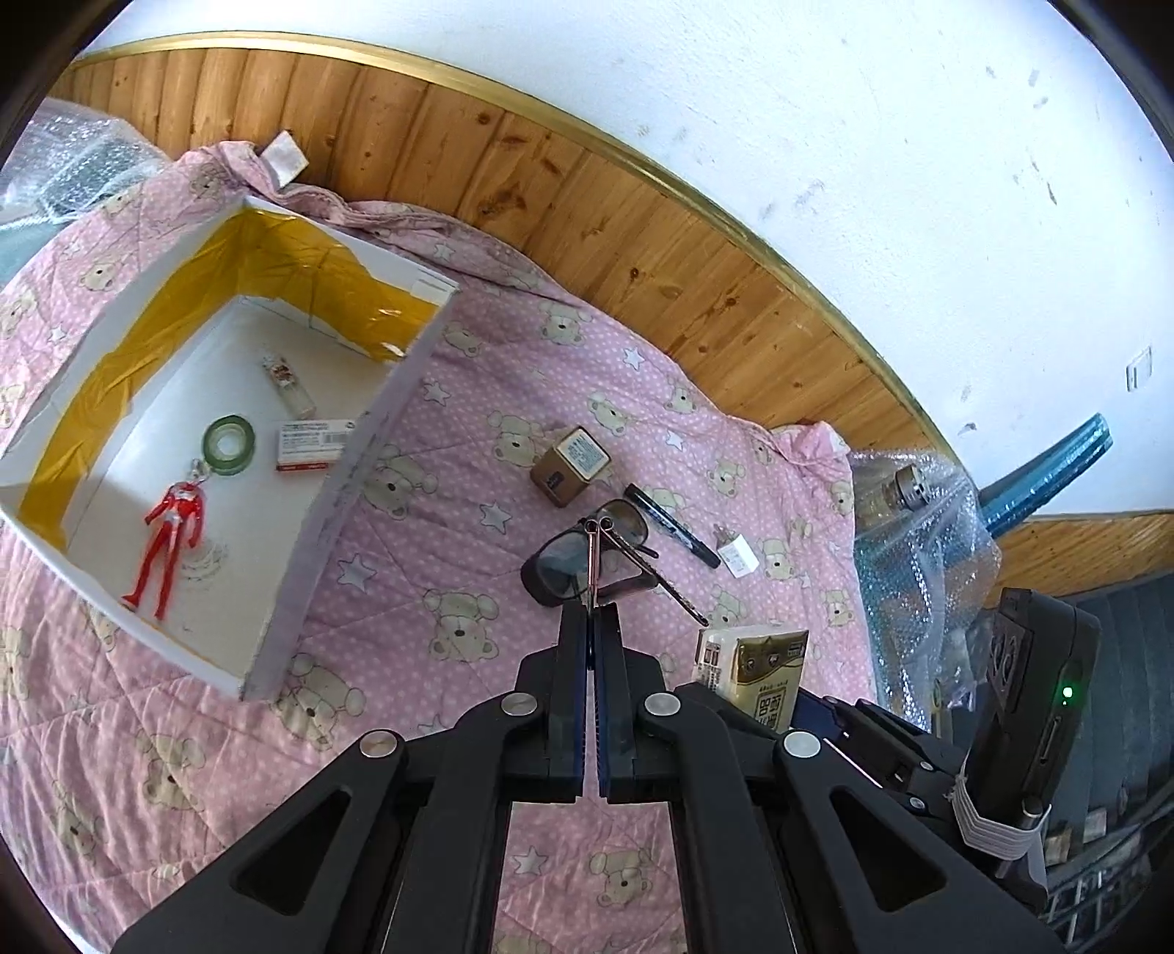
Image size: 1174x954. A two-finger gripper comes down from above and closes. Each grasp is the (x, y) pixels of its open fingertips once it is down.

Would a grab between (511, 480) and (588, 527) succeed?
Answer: No

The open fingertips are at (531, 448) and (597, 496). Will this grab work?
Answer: Yes

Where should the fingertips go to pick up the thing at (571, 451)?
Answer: [[542, 444], [591, 497]]

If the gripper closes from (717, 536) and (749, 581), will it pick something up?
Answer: Yes

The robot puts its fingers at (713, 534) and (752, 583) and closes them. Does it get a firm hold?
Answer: Yes

